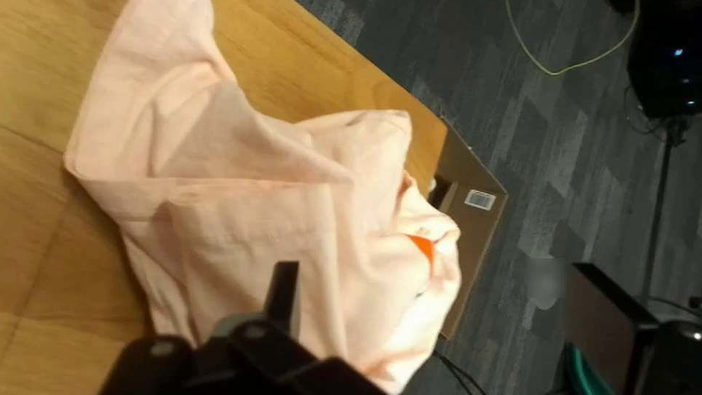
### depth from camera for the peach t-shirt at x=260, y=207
0.22 meters

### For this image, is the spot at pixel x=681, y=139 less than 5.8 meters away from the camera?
Yes

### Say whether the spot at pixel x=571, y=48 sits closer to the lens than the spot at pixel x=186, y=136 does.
No

